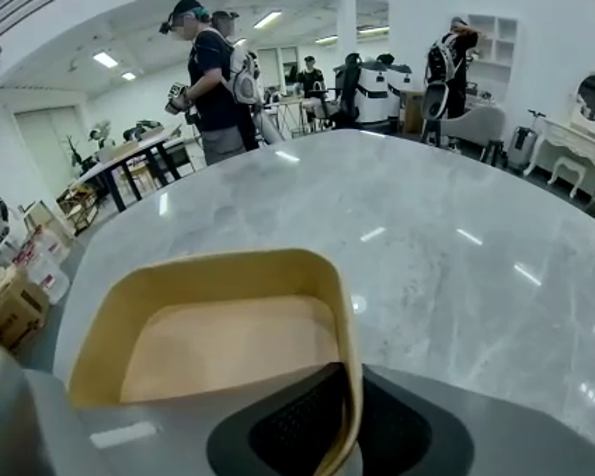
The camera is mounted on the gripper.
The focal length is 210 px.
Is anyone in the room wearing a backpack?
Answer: Yes, more than one person
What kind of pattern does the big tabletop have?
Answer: Grey marble-like veining
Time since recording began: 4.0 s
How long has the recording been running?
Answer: The recording has been running for 4.0 seconds.
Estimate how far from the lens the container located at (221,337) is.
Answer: 122 millimeters.
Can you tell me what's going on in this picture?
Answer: A gripper holds the edge of an open tan container over a glossy table, while several people stand or sit in the room behind it.
